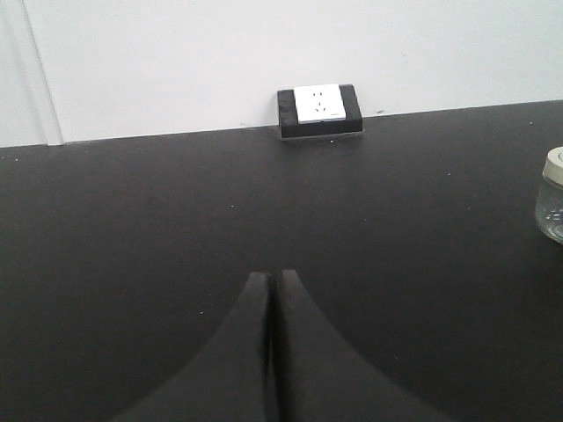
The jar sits 0.395 meters from the gripper's fingertips.
